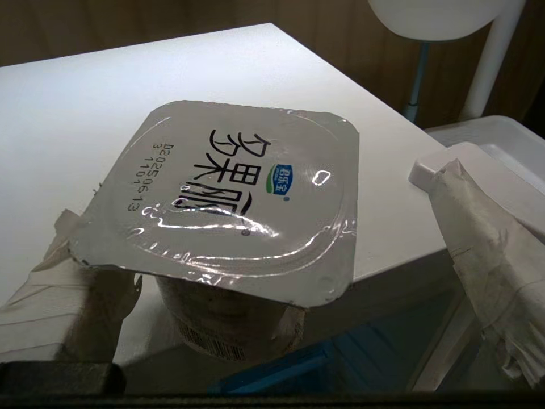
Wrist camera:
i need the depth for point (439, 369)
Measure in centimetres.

20.4

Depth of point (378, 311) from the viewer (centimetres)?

16.2

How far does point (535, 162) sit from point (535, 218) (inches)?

19.5

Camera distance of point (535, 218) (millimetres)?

149

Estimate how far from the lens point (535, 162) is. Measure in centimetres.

55.1

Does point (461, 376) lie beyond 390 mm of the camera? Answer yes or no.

no

